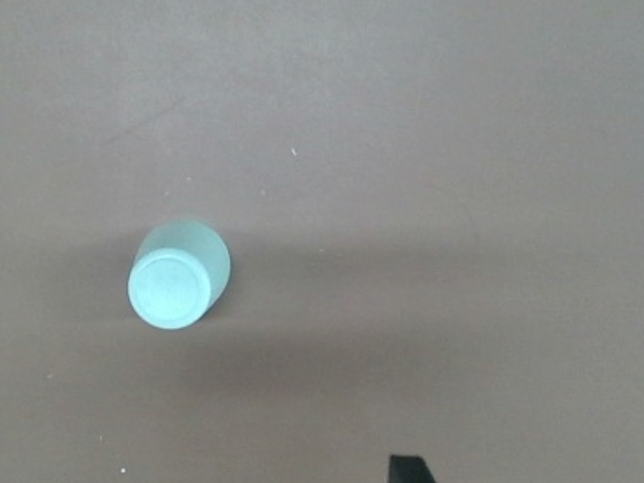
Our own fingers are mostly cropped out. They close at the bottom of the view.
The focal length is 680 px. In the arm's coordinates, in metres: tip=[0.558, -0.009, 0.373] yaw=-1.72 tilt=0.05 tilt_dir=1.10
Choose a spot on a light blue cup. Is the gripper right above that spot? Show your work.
Light blue cup: pixel (183, 264)
Going straight down, the gripper lands at: (242, 251)
Offset right in the image ≈ -0.037 m
Offset up in the image ≈ 0.004 m
Image right, in the arm's axes = (cos(yaw), sin(yaw)) = (cos(-1.72), sin(-1.72)) = (-0.149, -0.989)
Image up, in the arm's axes = (-sin(yaw), cos(yaw)) = (0.989, -0.149)
Move = offset right * image right + offset up * image up = -0.037 * (-0.149, -0.989) + 0.004 * (0.989, -0.149) = (0.009, 0.036) m
Goal = tip + move = (0.558, -0.009) + (0.009, 0.036) = (0.567, 0.027) m
Distance to move = sqrt(0.009^2 + 0.036^2) = 0.037 m
Lined up (within 0.02 m)? 0.037 >= 0.02, so no
